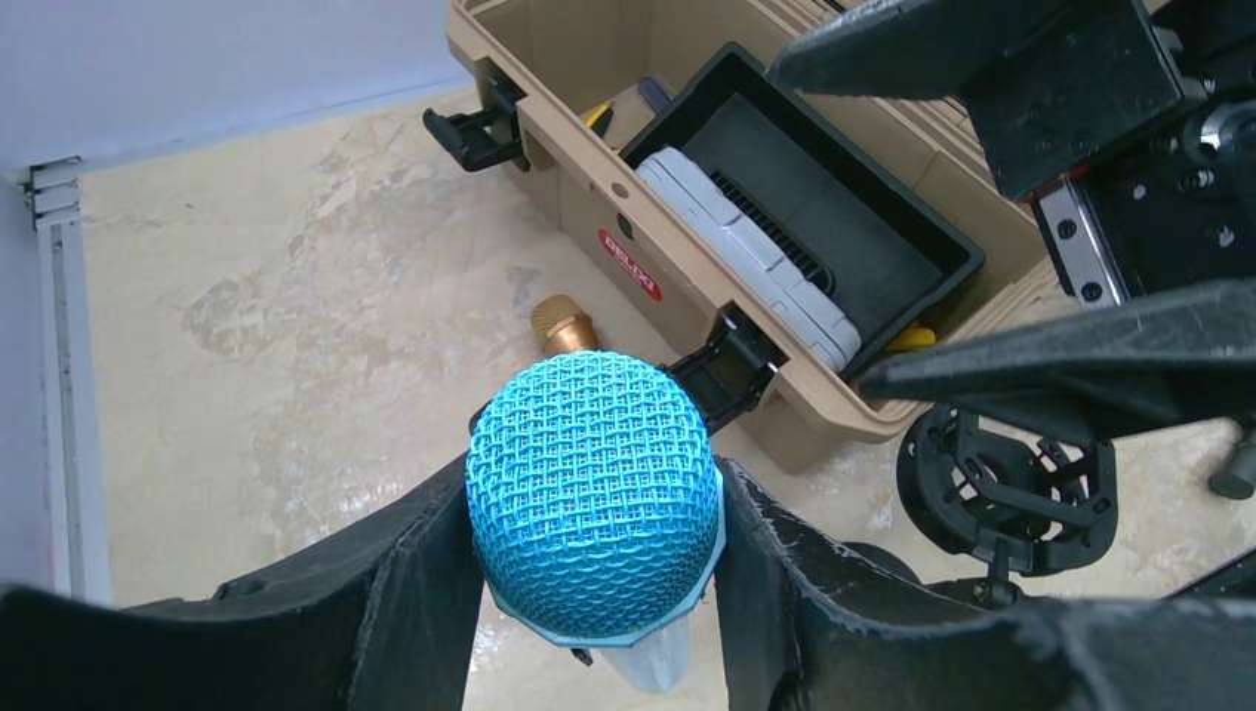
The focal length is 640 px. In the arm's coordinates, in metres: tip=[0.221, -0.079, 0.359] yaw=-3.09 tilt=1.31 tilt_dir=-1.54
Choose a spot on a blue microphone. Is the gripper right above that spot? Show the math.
Blue microphone: at (594, 482)
Going straight down, the gripper lands at: (603, 465)
Offset right in the image ≈ -0.002 m
Offset up in the image ≈ -0.012 m
Image right, in the arm's axes = (cos(yaw), sin(yaw)) = (cos(-3.09), sin(-3.09)) = (-0.999, -0.052)
Image up, in the arm's axes = (-sin(yaw), cos(yaw)) = (0.052, -0.999)
Move = offset right · image right + offset up · image up = -0.002 · (-0.999, -0.052) + (-0.012) · (0.052, -0.999) = (0.001, 0.012) m
Goal = tip + move = (0.221, -0.079) + (0.001, 0.012) = (0.222, -0.067) m
Distance to move = √(0.001² + 0.012²) = 0.012 m
Lined up (within 0.02 m)? 0.012 < 0.02, so yes
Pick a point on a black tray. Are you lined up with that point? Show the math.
Black tray: at (874, 248)
Going straight down, the gripper lands at: (603, 465)
Offset right in the image ≈ 0.227 m
Offset up in the image ≈ 0.279 m
Image right, in the arm's axes = (cos(yaw), sin(yaw)) = (cos(-3.09), sin(-3.09)) = (-0.999, -0.052)
Image up, in the arm's axes = (-sin(yaw), cos(yaw)) = (0.052, -0.999)
Move = offset right · image right + offset up · image up = 0.227 · (-0.999, -0.052) + 0.279 · (0.052, -0.999) = (-0.212, -0.291) m
Goal = tip + move = (0.221, -0.079) + (-0.212, -0.291) = (0.009, -0.370) m
Distance to move = √((-0.212)² + (-0.291)²) = 0.360 m
Lined up (within 0.02 m)? 0.360 ≥ 0.02, so no
